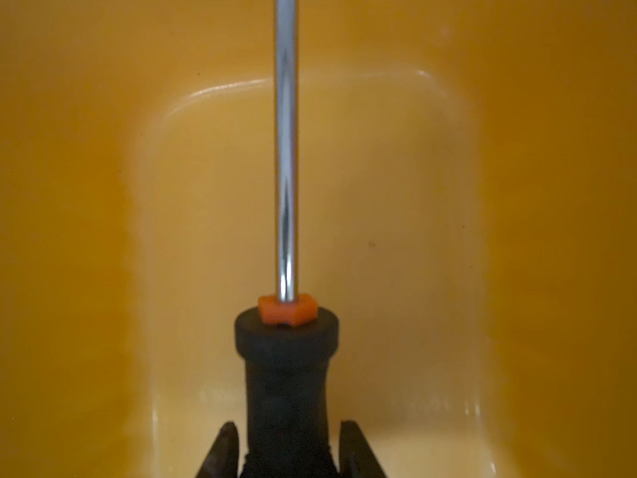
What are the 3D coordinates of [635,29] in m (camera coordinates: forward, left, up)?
(0.073, -0.064, 0.040)

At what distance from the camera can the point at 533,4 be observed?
0.285 ft

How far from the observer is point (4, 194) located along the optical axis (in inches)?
3.40

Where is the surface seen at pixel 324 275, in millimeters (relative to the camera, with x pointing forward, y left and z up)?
(133, -2, -15)

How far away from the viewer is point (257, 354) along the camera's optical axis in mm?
77

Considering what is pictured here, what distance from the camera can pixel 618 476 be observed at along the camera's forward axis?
83 mm

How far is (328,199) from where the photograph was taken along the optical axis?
0.13 m

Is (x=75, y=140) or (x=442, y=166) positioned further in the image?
(x=442, y=166)

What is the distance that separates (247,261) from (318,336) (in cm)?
6.0

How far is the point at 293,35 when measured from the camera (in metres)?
0.08

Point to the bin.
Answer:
(31,252)

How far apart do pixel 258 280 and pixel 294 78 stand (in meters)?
0.07

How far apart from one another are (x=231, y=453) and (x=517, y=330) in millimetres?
100

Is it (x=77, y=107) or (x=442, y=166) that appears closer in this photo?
(x=77, y=107)

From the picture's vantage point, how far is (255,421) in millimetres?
78

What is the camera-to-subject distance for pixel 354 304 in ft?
0.44

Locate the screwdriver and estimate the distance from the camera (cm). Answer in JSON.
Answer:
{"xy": [286, 232], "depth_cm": 8.5}

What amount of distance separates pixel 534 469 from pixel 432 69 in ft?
0.44
